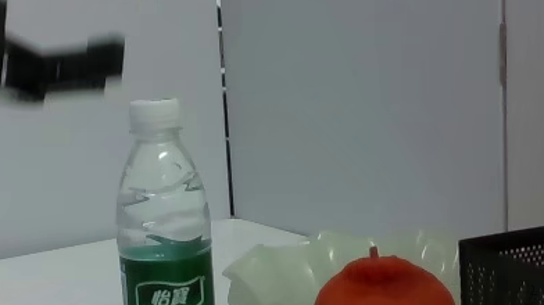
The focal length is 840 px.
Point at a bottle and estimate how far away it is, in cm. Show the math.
Location: (164, 241)
Edges: (118, 245), (209, 239)
Size in the image = √((209 − 118)² + (245 − 239)²) = 91 px
Actual size ≈ 5.8 cm
Distance = focal length × actual size / size in the image = 840 × 5.8 / 91 = 53.5 cm
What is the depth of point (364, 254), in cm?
64.9
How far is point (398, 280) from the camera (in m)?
0.513
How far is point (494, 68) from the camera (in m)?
0.672
